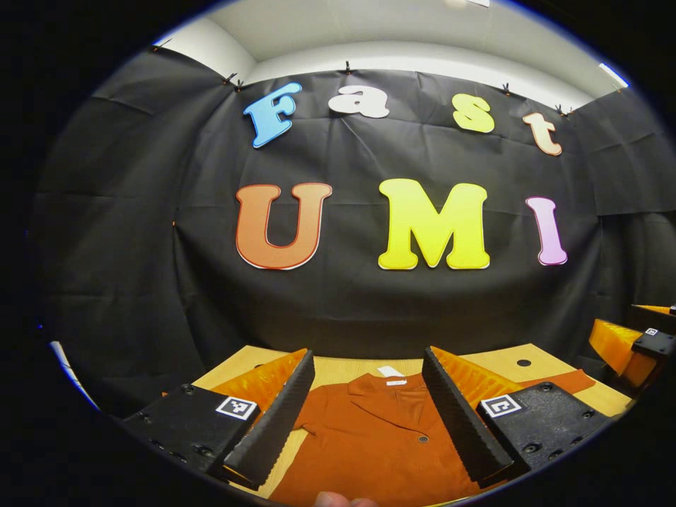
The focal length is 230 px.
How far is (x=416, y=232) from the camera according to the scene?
60.9cm

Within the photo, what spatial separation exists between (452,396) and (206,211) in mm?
809

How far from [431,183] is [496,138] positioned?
0.392 metres

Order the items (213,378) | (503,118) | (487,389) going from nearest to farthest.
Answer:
1. (487,389)
2. (213,378)
3. (503,118)

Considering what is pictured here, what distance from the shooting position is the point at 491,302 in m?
0.570

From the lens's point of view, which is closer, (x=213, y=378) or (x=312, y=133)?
(x=213, y=378)

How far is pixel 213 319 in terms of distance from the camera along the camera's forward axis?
0.702 m

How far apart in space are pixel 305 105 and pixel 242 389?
914mm

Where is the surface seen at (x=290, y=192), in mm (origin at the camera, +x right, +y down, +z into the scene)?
(-148, -210, 663)

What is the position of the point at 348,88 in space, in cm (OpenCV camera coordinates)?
(0.6, -72.4, 65.5)

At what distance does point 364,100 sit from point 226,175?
0.571 metres

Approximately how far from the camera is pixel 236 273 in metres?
0.662

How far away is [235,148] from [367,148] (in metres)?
0.468

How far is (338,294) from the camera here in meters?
0.634

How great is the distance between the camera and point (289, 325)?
0.673 meters

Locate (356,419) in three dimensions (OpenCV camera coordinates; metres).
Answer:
(0.020, 0.388, 0.347)

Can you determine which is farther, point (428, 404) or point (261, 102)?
point (261, 102)

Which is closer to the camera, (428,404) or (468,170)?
(428,404)

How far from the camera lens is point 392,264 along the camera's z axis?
2.020 ft

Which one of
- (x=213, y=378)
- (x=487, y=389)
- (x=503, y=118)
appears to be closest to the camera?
(x=487, y=389)

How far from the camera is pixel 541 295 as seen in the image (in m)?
0.546

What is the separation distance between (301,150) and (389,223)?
0.397 m

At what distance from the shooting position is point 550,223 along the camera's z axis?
1.757 ft
